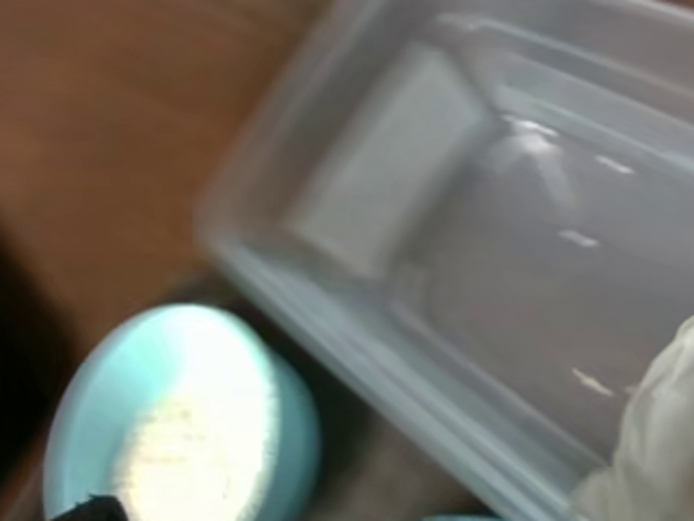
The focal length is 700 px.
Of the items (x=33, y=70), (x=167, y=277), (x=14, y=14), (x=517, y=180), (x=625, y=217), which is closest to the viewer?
(x=625, y=217)

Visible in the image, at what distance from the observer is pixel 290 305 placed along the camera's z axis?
231mm

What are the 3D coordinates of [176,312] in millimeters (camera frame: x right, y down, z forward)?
(-74, 23, 326)

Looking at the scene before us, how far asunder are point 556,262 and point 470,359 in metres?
0.055

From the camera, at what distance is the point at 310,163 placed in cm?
26.9

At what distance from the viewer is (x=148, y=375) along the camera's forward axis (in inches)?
13.88

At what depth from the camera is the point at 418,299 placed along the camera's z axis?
0.315 m

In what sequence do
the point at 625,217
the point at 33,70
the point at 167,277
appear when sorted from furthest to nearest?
the point at 33,70
the point at 167,277
the point at 625,217

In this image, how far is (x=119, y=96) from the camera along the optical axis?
0.506 meters

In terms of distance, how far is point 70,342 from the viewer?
1.446 ft

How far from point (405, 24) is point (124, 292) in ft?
0.802

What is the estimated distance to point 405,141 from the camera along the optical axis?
0.303 metres

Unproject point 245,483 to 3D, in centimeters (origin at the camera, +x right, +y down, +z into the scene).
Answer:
(-4.4, 9.9, 31.8)

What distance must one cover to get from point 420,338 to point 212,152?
0.192m

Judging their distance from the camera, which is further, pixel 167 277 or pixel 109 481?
pixel 167 277

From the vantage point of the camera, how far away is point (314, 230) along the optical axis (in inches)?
11.13

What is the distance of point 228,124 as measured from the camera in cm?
43.4

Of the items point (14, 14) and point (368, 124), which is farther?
point (14, 14)

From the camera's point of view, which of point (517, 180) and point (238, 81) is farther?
point (238, 81)

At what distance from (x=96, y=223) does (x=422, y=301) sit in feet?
0.808

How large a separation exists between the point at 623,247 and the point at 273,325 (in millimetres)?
173

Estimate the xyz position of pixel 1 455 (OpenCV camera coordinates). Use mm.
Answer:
(-188, 108, 415)

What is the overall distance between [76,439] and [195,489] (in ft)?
0.200
